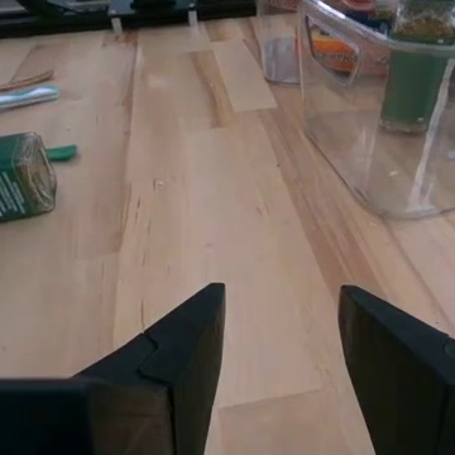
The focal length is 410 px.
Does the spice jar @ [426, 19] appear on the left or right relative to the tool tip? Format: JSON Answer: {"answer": "right"}
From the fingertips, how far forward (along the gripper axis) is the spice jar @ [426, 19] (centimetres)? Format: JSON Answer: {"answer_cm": 17.2}
